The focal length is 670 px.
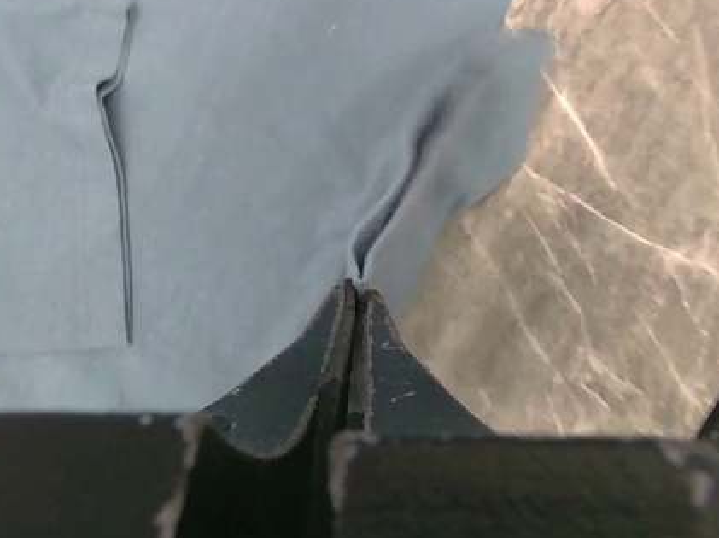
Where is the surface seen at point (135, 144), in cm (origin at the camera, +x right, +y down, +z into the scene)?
(-11.1, -6.2, 33.3)

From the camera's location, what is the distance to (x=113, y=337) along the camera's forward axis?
32.4 centimetres

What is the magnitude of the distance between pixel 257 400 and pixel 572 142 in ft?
0.986

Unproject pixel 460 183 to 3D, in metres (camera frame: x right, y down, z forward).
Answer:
(0.051, -0.044, 0.338)

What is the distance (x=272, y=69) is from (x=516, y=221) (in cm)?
14.8

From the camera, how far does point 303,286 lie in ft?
1.083

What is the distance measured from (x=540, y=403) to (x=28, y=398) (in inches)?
9.58

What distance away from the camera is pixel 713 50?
356 millimetres

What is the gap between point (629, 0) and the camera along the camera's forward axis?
0.357 metres

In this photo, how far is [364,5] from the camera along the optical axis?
348 mm

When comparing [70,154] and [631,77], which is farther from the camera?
[631,77]

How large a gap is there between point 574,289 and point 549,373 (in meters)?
0.044

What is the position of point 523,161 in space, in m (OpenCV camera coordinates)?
(0.086, -0.056, 0.344)

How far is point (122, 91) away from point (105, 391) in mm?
147

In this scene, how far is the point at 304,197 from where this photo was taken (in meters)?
0.335

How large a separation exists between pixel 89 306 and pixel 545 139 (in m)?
0.243

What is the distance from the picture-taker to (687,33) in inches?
14.02

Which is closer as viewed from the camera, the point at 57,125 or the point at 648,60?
the point at 57,125

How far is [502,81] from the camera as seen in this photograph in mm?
346

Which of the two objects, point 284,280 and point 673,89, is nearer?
point 284,280

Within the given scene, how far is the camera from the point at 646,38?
1.164ft
